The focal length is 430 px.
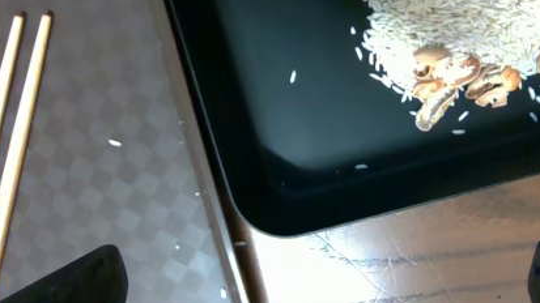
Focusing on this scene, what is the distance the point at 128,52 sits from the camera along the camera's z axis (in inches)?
9.49

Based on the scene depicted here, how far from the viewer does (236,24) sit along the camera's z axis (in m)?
0.23

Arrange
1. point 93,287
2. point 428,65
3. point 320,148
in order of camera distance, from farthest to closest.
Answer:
point 320,148
point 428,65
point 93,287

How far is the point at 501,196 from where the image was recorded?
0.719ft

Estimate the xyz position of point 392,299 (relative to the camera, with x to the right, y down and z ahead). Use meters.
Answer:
(0.070, 0.085, 0.240)

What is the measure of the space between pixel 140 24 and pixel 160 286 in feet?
0.50

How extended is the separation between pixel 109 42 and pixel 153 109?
4.4cm

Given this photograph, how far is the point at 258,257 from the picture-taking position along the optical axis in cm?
25.0

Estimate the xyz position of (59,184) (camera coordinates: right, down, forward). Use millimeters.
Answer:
(-121, 19, 263)

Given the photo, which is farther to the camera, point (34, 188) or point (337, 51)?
point (34, 188)

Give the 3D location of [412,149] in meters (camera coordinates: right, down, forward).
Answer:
(0.077, -0.001, 0.221)

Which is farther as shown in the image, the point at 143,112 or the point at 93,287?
the point at 143,112

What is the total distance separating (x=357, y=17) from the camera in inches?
8.46

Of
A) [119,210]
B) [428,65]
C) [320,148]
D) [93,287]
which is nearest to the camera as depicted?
[93,287]

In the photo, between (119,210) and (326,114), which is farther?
(119,210)

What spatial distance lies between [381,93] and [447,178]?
56 millimetres

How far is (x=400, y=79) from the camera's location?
21.5 cm

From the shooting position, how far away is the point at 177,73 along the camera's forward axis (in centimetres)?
23.7

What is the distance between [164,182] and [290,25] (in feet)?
0.37

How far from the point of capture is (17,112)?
0.850 feet

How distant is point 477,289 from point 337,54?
153 millimetres

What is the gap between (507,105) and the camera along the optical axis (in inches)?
8.18

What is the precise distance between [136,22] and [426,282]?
0.711ft
